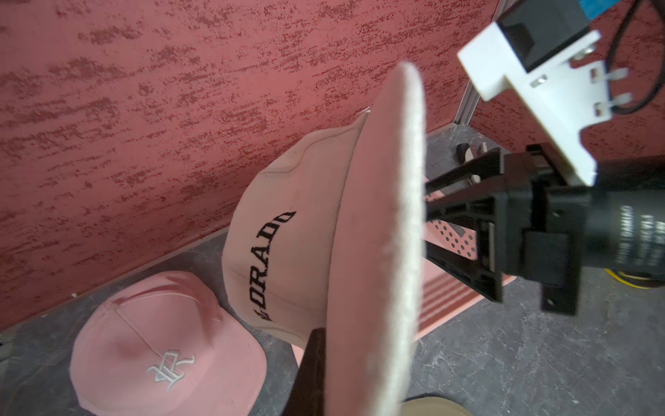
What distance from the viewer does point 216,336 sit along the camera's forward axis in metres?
0.352

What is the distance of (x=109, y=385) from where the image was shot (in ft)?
0.892

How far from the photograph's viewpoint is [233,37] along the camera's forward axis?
0.329 metres

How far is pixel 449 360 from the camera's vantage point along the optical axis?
1.162ft

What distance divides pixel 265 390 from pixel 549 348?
435mm

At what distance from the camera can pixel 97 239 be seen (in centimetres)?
41.2

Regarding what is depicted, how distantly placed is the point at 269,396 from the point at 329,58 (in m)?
0.519

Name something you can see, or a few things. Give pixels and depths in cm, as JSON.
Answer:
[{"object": "pink cap", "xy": [162, 345], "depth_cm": 29.5}]

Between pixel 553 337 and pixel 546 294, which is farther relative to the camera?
pixel 553 337

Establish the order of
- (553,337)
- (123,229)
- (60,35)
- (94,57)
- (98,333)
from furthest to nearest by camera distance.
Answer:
(123,229)
(553,337)
(98,333)
(94,57)
(60,35)

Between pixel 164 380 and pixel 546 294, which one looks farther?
pixel 164 380

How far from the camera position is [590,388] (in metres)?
0.329

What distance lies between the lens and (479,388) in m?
0.333

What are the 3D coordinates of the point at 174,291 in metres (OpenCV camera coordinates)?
(-0.229, 0.117, 0.345)

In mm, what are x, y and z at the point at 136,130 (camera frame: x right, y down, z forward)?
(-281, -104, 340)

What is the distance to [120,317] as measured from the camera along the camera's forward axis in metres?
0.307

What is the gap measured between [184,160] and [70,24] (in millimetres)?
189

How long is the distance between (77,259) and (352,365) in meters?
0.579
